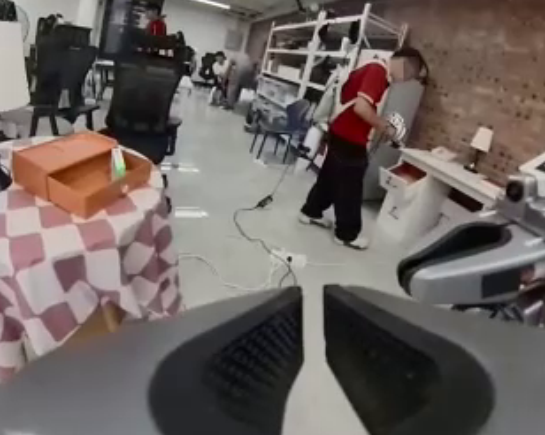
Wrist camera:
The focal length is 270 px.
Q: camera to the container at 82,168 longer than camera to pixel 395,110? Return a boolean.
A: false
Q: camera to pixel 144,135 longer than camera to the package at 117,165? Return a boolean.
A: true
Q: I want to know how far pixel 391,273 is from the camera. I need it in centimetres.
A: ~176.5 centimetres
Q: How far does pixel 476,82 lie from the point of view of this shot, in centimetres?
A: ~177.3 centimetres
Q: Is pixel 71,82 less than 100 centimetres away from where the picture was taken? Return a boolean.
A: false
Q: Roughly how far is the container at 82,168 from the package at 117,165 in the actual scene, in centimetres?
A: ~10.7 centimetres
